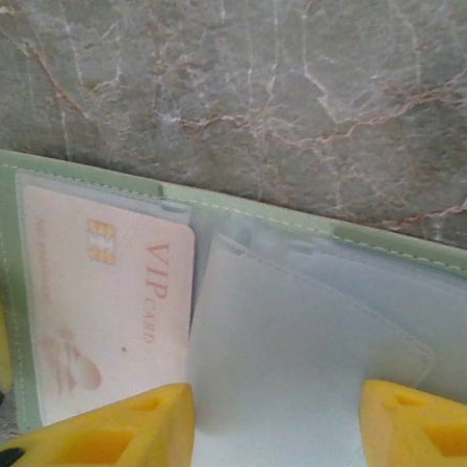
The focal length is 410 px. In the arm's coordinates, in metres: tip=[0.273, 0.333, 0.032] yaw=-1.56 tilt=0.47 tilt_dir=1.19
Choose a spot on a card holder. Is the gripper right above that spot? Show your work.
Card holder: pixel (1, 260)
Where the gripper would land: (294, 373)
Offset right in the image ≈ -0.093 m
Offset up in the image ≈ 0.022 m
Image right, in the arm's axes = (cos(yaw), sin(yaw)) = (cos(-1.56), sin(-1.56)) = (0.011, -1.000)
Image up, in the arm's axes = (-sin(yaw), cos(yaw)) = (1.000, 0.011)
Move = offset right · image right + offset up · image up = -0.093 · (0.011, -1.000) + 0.022 · (1.000, 0.011) = (0.021, 0.093) m
Target = tip + move = (0.273, 0.333) + (0.021, 0.093) = (0.294, 0.426) m
Length of the move = √(0.021² + 0.093²) = 0.095 m
Lined up (within 0.02 m)? 0.095 ≥ 0.02, so no
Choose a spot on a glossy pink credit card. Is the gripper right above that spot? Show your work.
Glossy pink credit card: pixel (108, 302)
Where the gripper would land: (294, 373)
Offset right in the image ≈ -0.053 m
Offset up in the image ≈ 0.014 m
Image right, in the arm's axes = (cos(yaw), sin(yaw)) = (cos(-1.56), sin(-1.56)) = (0.011, -1.000)
Image up, in the arm's axes = (-sin(yaw), cos(yaw)) = (1.000, 0.011)
Move = offset right · image right + offset up · image up = -0.053 · (0.011, -1.000) + 0.014 · (1.000, 0.011) = (0.013, 0.053) m
Target = tip + move = (0.273, 0.333) + (0.013, 0.053) = (0.286, 0.386) m
Length of the move = √(0.013² + 0.053²) = 0.055 m
Lined up (within 0.02 m)? 0.055 ≥ 0.02, so no
